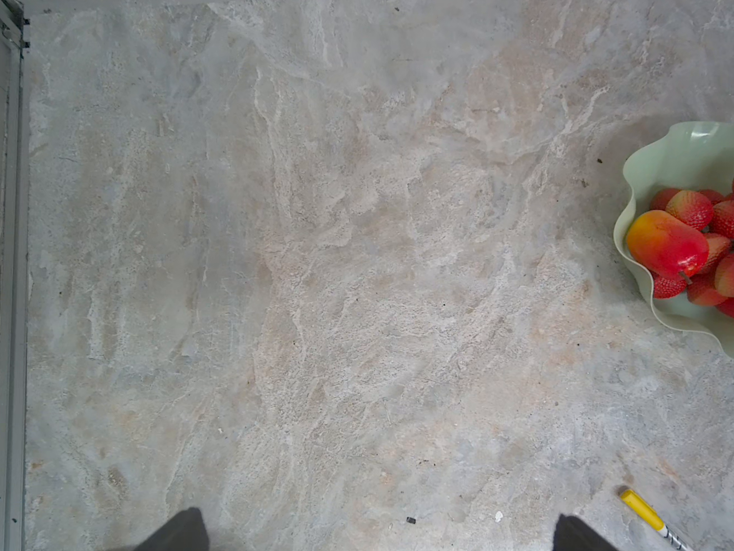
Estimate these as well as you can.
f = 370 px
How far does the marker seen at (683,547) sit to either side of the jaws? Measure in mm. Right 294 millimeters.
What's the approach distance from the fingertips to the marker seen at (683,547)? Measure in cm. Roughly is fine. 16 centimeters.
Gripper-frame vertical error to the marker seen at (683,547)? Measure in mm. Down 270 millimeters.
